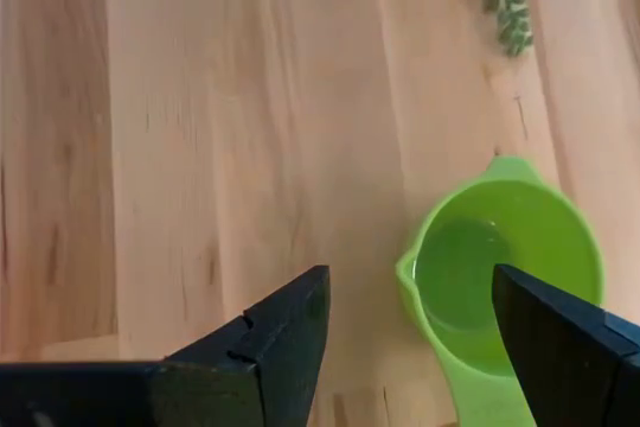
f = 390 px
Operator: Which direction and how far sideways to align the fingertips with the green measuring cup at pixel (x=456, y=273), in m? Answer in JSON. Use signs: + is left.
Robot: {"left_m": -0.028}
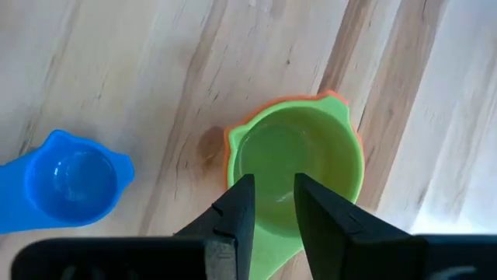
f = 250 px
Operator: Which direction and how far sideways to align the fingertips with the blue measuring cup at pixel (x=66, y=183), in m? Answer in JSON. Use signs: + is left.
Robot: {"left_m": 0.132}
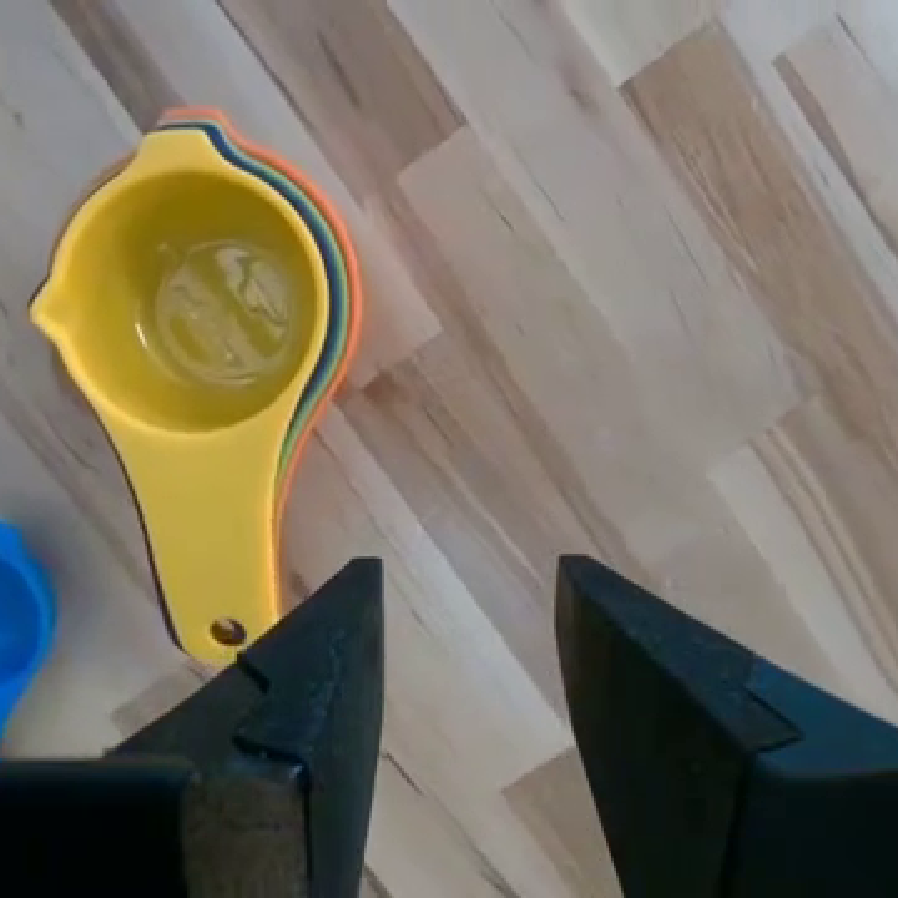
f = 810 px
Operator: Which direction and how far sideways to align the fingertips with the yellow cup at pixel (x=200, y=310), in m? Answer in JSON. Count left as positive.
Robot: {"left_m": 0.072}
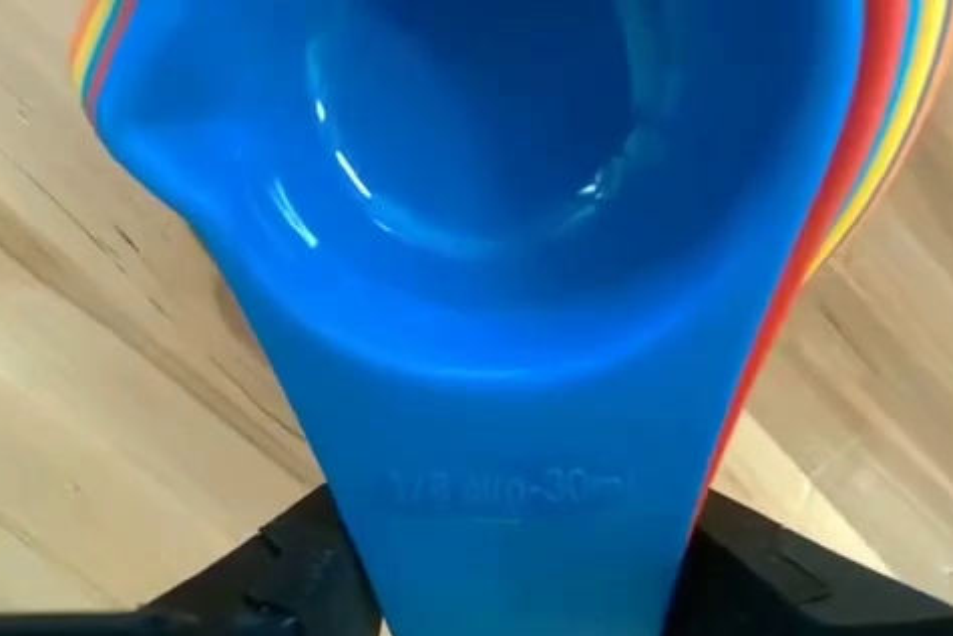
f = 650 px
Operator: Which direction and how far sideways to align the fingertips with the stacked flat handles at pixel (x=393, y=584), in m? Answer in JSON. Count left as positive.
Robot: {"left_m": 0.017}
